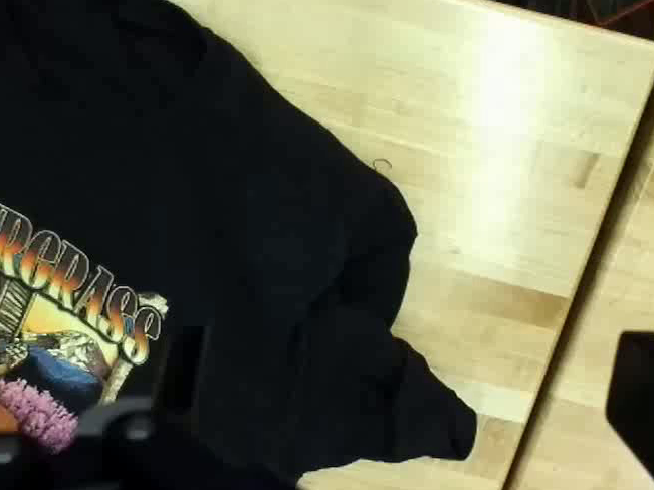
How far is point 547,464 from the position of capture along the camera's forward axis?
585 mm

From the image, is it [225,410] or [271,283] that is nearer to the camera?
[271,283]

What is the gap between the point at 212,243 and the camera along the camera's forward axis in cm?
51.8

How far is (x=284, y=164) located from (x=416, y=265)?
126 mm

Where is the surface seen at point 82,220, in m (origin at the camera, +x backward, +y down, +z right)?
(-0.521, -0.018, -0.176)

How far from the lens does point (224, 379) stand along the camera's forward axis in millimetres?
542

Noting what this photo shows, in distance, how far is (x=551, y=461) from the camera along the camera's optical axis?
58.5 centimetres

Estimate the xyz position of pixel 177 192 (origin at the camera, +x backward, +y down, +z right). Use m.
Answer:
(-0.515, -0.037, -0.106)

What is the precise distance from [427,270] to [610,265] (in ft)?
0.430

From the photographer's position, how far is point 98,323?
53.9 centimetres

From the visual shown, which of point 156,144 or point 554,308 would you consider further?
point 554,308

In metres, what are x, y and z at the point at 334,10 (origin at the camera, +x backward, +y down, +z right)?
(-0.503, -0.157, 0.004)

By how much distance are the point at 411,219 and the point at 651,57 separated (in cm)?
19.2

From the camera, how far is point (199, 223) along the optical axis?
51.8 centimetres

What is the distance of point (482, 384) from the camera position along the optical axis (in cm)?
56.9

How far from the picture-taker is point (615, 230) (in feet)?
1.785

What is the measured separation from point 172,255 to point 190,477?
43.7 centimetres

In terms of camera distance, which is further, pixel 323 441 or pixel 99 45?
pixel 323 441

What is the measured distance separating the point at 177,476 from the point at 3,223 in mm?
472

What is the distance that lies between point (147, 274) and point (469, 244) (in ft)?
0.772

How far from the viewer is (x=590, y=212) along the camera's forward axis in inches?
21.21
